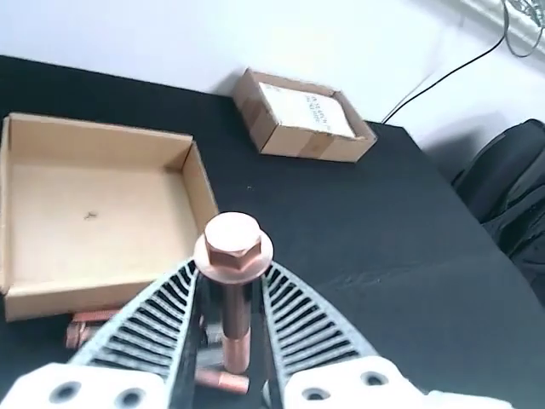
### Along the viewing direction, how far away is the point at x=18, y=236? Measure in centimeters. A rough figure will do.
26 centimeters

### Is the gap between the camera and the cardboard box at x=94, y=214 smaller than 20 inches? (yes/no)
Yes

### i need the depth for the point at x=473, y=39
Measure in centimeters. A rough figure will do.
60 centimeters

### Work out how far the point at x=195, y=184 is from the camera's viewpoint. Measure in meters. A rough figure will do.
0.35 meters

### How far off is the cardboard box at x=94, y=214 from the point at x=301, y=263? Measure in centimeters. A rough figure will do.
20 centimeters

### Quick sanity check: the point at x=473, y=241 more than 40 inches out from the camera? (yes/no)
No

